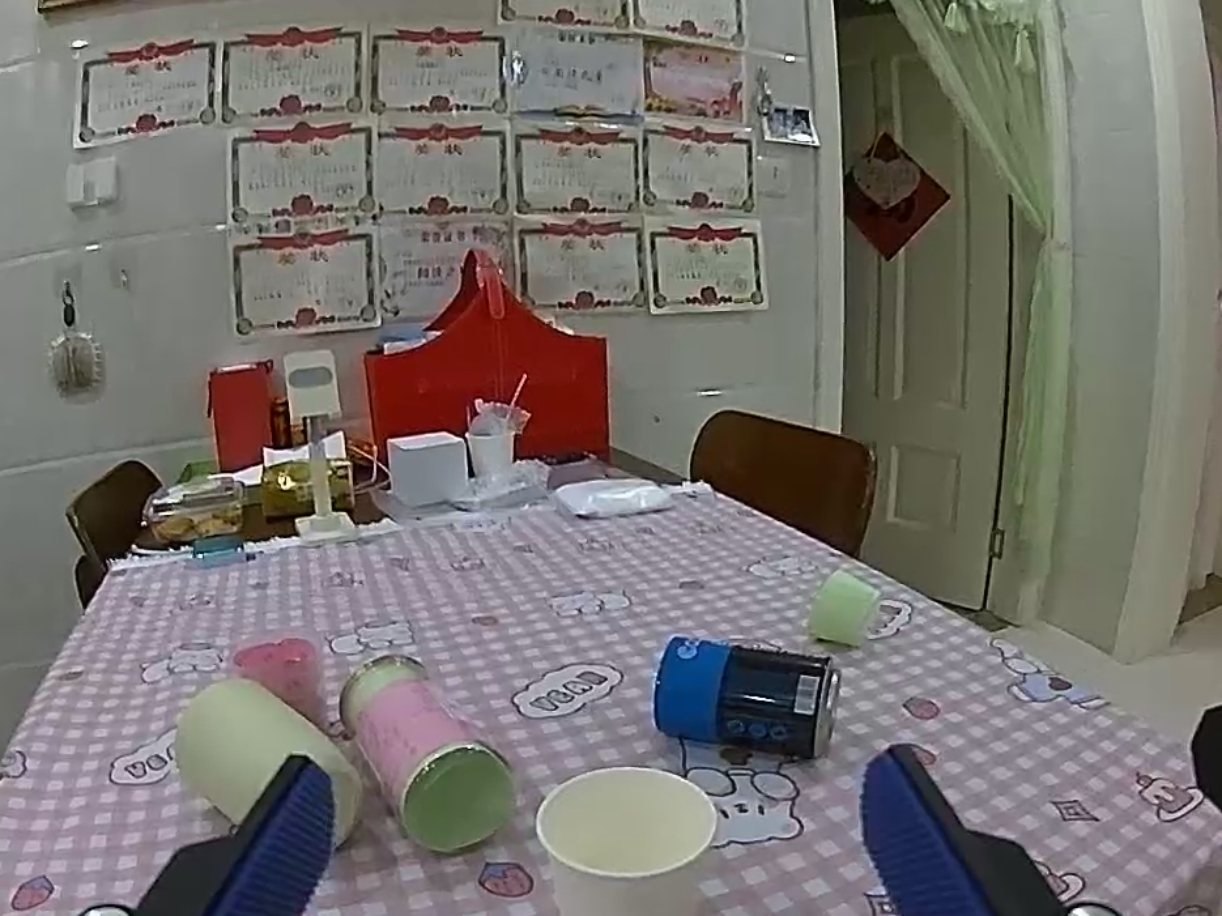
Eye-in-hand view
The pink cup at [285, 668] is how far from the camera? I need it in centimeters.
50.2 centimeters
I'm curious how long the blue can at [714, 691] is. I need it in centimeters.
11.5 centimeters
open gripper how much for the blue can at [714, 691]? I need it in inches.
2.5 inches
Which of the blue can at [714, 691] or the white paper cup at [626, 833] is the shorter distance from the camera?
the white paper cup
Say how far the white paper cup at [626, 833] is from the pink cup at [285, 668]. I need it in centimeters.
27.5 centimeters
